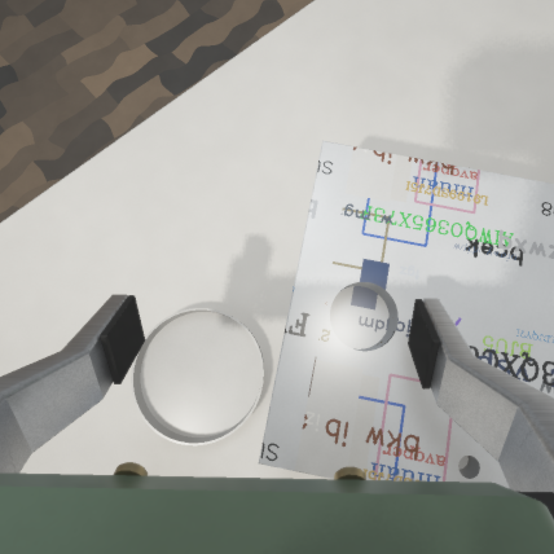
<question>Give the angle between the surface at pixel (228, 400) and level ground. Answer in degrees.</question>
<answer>0 deg.</answer>
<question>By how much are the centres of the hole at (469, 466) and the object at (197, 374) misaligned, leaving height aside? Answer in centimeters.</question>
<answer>11.0 centimetres.</answer>
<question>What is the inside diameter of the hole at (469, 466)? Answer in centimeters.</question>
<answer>0.7 centimetres.</answer>
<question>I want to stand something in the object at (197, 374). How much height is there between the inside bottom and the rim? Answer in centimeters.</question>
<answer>0.8 centimetres.</answer>
